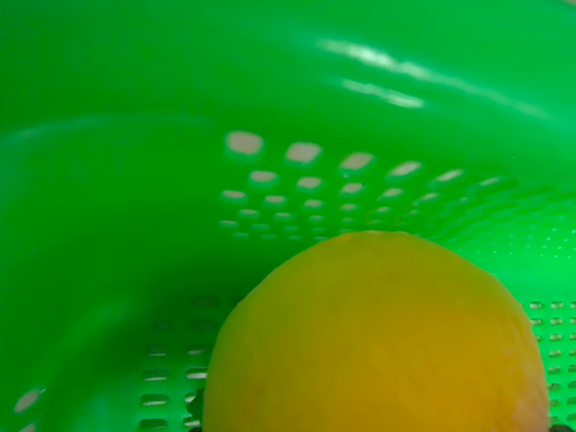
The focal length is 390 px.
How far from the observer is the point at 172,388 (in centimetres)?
11.9

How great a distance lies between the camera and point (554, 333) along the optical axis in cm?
14.2

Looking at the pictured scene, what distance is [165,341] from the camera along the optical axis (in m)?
0.12

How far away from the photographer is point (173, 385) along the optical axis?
119 mm

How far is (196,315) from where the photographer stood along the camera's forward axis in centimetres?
12.1

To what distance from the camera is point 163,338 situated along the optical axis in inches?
4.68

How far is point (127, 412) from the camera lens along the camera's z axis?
116mm
